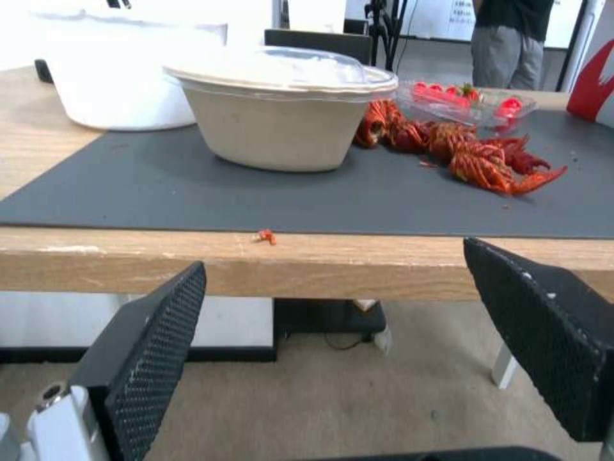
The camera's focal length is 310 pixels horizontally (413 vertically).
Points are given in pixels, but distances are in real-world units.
distance from point (x=108, y=433) to point (x=141, y=411) is roughly 0.9 centimeters
distance from point (x=176, y=351) to point (x=127, y=417) is roughly 2.4 centimeters
distance from point (x=129, y=378) to point (x=585, y=388) is roughly 10.2 centimeters
